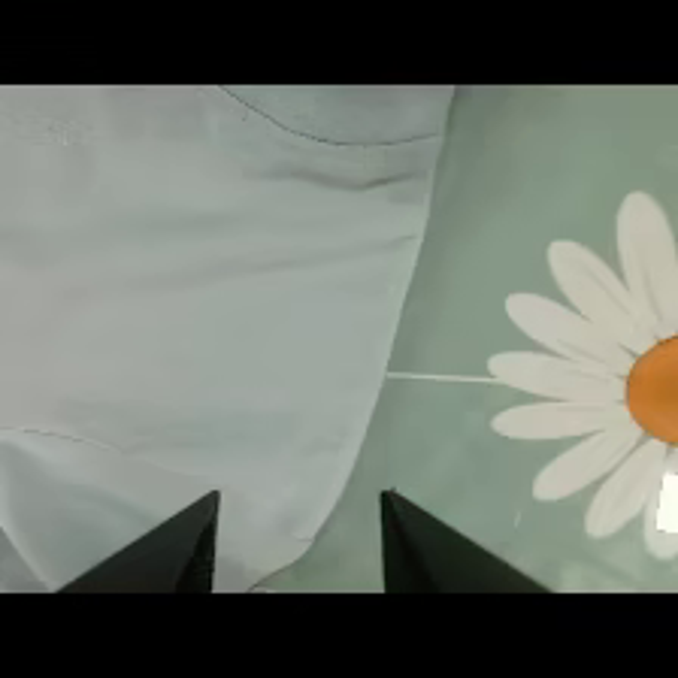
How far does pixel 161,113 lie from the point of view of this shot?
22.9 centimetres
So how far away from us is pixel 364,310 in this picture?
23.1 centimetres
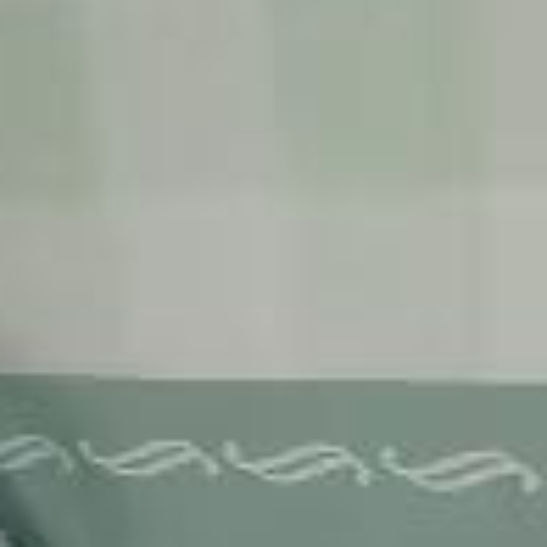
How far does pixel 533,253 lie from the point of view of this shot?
25.9 centimetres
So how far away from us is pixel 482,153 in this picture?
25.7 centimetres
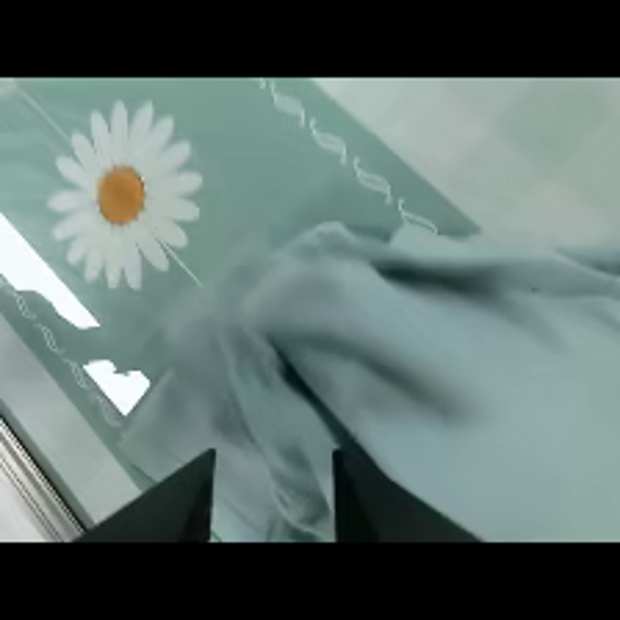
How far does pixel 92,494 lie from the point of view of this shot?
46.0 centimetres
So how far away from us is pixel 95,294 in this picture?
44.2 centimetres
